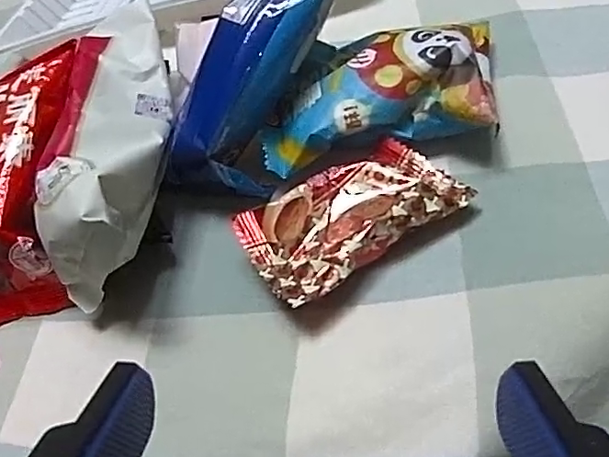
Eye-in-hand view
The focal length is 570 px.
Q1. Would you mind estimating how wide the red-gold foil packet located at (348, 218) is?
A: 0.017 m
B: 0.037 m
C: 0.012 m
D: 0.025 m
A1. B

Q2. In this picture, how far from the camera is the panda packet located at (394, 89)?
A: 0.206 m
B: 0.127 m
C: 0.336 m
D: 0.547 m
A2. A

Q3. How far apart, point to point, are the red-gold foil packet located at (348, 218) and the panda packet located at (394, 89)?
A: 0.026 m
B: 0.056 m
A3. B

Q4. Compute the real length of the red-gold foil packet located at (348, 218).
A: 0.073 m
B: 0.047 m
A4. A

